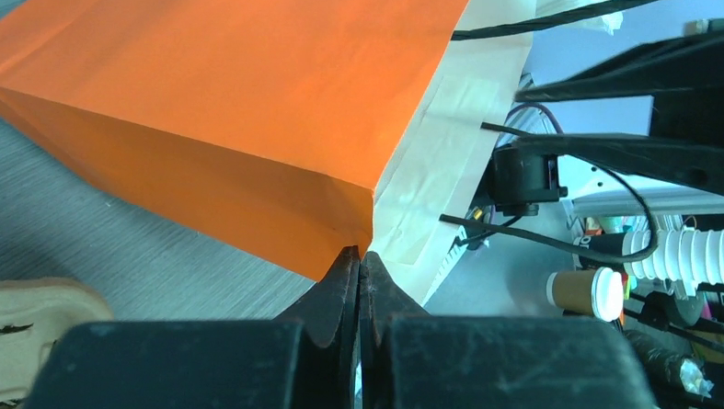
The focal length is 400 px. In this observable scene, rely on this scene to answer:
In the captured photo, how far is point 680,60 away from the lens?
0.165 metres

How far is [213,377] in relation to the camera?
1.23 inches

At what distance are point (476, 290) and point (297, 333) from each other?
1.959ft

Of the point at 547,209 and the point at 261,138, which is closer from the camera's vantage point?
the point at 261,138

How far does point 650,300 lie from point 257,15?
1871mm

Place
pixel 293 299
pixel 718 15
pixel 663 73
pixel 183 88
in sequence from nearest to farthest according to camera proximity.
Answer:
pixel 183 88 → pixel 663 73 → pixel 293 299 → pixel 718 15

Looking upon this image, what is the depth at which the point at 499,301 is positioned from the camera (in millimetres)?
630

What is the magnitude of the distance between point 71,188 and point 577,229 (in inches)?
32.94

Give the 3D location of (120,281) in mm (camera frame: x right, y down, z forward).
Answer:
(-189, 61, 310)

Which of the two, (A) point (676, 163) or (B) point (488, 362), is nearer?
(B) point (488, 362)

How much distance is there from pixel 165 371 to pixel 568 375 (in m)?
0.032

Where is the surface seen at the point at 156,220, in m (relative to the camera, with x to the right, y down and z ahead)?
(-0.171, 0.013, 0.330)

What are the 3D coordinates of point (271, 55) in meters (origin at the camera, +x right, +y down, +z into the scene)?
(-0.032, -0.052, 0.140)

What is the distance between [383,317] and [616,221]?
0.888 metres

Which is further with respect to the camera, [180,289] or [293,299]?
[293,299]

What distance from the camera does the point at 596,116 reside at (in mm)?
646

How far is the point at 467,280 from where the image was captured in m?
0.583

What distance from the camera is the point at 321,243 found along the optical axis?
149 mm

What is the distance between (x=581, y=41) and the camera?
0.633m

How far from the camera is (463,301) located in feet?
1.881

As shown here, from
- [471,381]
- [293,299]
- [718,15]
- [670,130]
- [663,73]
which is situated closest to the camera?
[471,381]

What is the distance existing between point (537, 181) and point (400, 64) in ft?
1.233

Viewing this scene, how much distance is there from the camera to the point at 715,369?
2.646m
